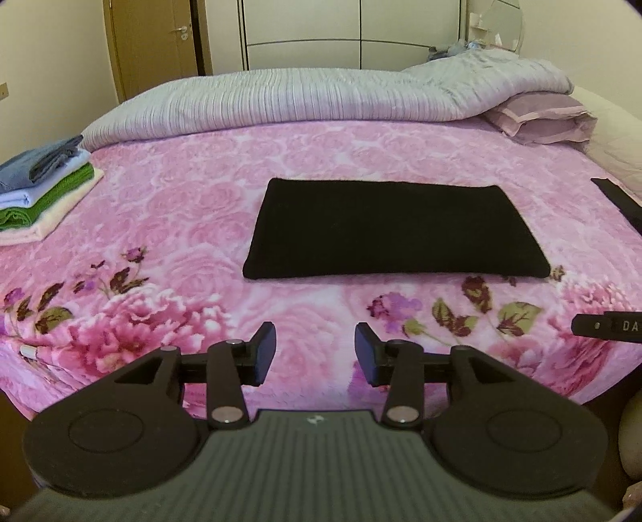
<question>Guess how far the pink floral bedspread located at <193, 225> is from the lens.</question>
<answer>47.7 cm.</answer>
<question>Out of the rolled grey duvet located at <321, 96> and the black garment located at <391, 229>, which is closer in?</question>
<answer>That's the black garment.</answer>
<question>Which is the far one, the purple pillow located at <546, 121> or the surface at <202, 213>?</question>
<answer>The purple pillow located at <546, 121> is deeper.</answer>
